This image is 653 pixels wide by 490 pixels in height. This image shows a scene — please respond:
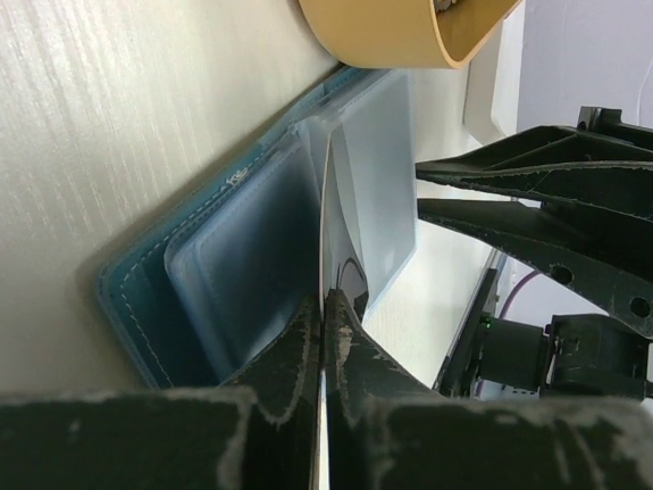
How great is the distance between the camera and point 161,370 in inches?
4.32

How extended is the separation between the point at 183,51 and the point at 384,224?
10.4 centimetres

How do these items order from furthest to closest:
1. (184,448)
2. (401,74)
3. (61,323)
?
(401,74), (61,323), (184,448)

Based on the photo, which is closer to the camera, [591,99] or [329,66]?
[329,66]

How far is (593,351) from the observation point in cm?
41.4

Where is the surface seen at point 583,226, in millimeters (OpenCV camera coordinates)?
(114, -8, 215)

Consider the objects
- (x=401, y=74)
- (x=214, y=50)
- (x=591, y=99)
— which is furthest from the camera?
(x=591, y=99)

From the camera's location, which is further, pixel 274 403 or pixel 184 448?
pixel 274 403

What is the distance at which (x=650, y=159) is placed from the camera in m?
0.19

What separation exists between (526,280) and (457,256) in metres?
0.41

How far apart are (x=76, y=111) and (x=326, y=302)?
0.239 feet

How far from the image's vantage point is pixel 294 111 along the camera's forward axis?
148 millimetres

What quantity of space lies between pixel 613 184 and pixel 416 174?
8.2 cm

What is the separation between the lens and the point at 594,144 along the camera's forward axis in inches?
8.37

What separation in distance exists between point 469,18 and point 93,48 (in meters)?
0.16

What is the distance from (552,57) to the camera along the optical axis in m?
0.60

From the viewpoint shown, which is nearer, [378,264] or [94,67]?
[94,67]

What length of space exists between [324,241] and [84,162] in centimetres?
6.8

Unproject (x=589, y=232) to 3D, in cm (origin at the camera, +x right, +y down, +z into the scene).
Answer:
(11.5, -0.5, 21.2)

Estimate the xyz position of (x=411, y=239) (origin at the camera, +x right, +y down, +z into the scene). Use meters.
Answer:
(0.039, -0.003, 0.226)

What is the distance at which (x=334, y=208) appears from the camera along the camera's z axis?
15.0cm

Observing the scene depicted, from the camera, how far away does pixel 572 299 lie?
755 mm

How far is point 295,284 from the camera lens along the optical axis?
148 millimetres
